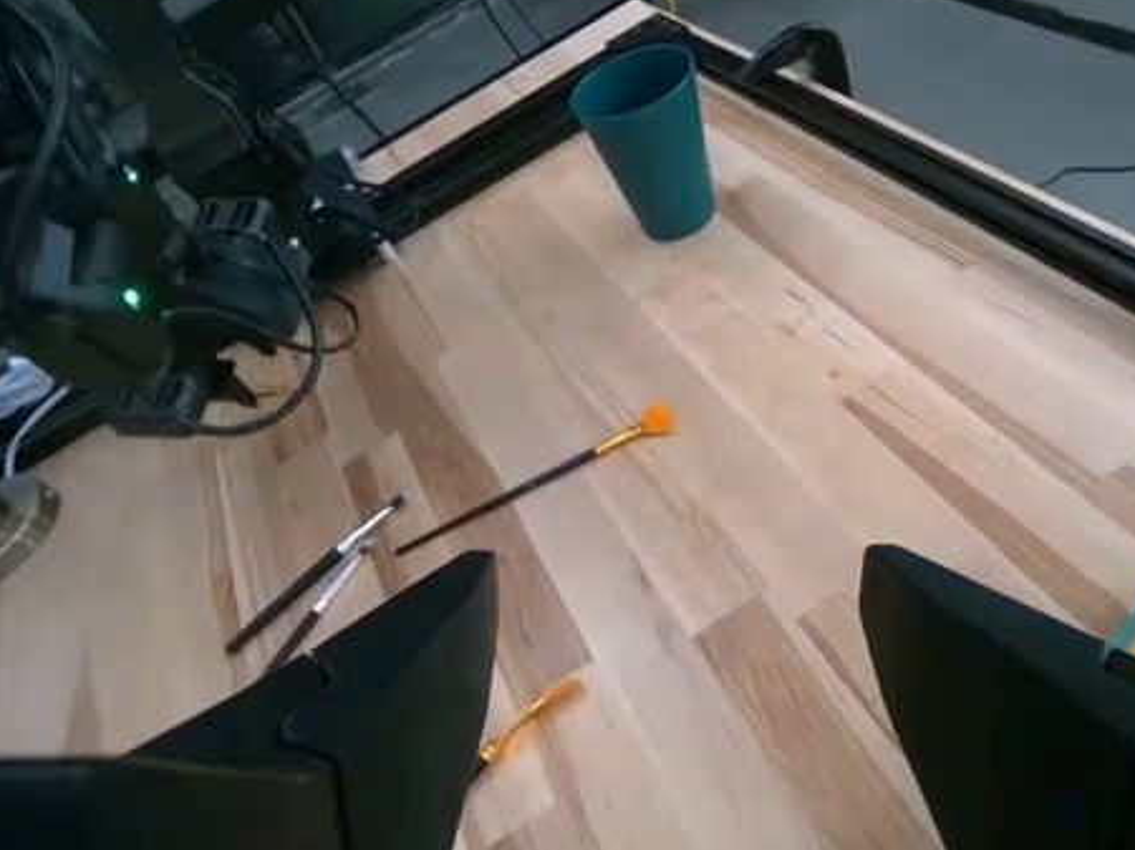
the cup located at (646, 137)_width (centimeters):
7
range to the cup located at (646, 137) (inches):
20
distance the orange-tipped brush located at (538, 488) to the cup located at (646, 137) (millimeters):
226
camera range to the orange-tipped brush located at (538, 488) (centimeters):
47
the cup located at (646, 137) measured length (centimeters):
12
